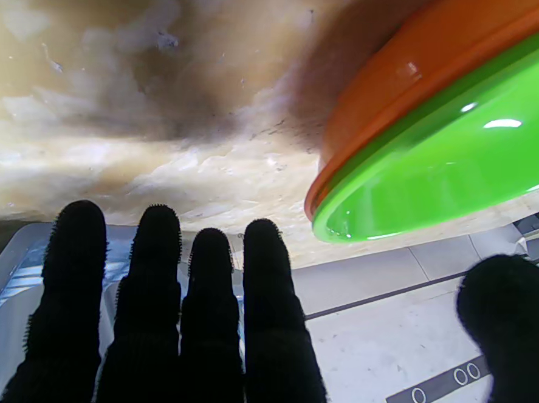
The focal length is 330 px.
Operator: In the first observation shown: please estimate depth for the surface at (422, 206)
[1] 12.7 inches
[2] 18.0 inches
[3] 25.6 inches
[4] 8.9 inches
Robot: [4] 8.9 inches
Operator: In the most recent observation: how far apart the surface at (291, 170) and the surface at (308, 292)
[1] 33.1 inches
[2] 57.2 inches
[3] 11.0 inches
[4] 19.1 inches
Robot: [4] 19.1 inches
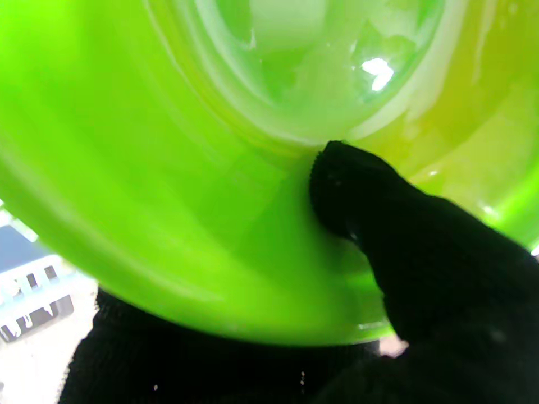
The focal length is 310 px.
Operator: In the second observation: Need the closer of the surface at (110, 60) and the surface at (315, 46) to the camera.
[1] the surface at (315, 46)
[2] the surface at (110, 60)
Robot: [2] the surface at (110, 60)
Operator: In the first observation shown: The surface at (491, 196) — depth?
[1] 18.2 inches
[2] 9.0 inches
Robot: [2] 9.0 inches
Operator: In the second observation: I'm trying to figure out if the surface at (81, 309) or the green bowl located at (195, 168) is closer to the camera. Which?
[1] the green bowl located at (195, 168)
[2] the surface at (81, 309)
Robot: [1] the green bowl located at (195, 168)
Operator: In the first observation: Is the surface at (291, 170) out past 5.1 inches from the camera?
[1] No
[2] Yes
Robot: [2] Yes
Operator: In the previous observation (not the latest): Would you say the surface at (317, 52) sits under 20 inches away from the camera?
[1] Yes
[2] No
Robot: [1] Yes
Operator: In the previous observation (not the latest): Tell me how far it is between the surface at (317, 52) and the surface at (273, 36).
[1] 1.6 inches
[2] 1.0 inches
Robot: [2] 1.0 inches
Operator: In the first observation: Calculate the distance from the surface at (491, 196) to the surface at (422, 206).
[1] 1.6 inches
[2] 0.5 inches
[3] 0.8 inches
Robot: [1] 1.6 inches
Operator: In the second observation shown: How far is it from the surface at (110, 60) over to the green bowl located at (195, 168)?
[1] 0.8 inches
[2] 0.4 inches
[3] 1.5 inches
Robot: [3] 1.5 inches
